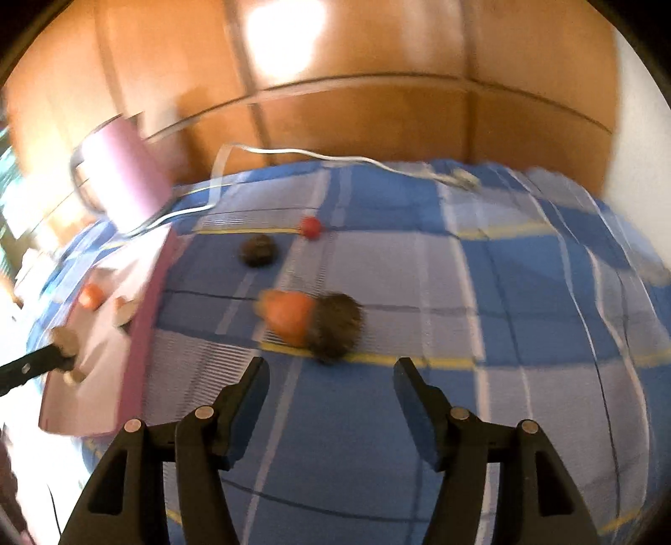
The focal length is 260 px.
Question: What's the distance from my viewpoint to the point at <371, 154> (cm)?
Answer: Somewhere near 42.6 cm.

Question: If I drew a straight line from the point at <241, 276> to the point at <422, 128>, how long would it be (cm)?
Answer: Close to 38.9 cm.

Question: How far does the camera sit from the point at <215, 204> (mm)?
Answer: Roughly 388 mm from the viewpoint.

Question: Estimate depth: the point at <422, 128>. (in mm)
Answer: 367 mm from the camera.

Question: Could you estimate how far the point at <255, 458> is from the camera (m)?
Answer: The point at <255, 458> sits about 0.135 m away.

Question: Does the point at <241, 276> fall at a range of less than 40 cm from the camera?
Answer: yes

